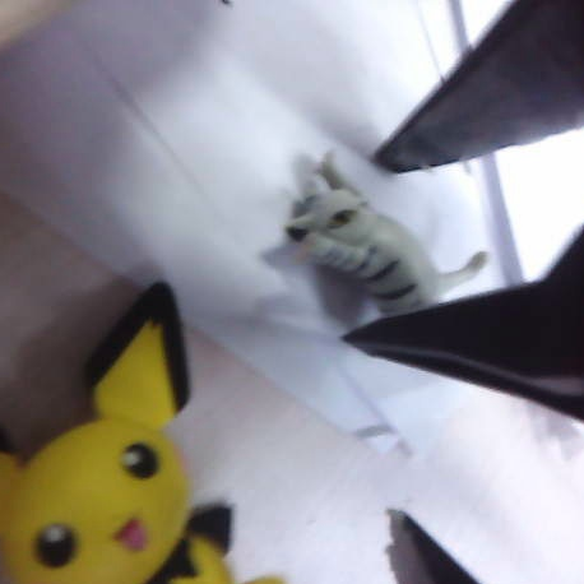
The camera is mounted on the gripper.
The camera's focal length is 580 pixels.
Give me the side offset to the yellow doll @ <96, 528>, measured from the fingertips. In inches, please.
Should be 0.4 inches left.
